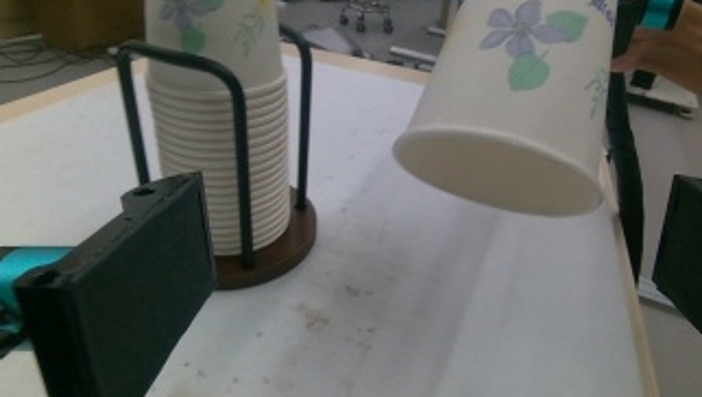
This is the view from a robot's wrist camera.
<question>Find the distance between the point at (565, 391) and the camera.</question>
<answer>231 mm</answer>
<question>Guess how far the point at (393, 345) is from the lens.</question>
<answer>250 mm</answer>
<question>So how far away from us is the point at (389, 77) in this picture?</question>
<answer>609 mm</answer>
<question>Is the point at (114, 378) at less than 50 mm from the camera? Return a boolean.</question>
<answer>false</answer>
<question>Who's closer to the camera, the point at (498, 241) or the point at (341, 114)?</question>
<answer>the point at (498, 241)</answer>
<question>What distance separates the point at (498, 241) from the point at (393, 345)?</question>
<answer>126 mm</answer>
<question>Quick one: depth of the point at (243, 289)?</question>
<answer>277 mm</answer>
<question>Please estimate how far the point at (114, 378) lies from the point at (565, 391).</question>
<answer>228 mm</answer>
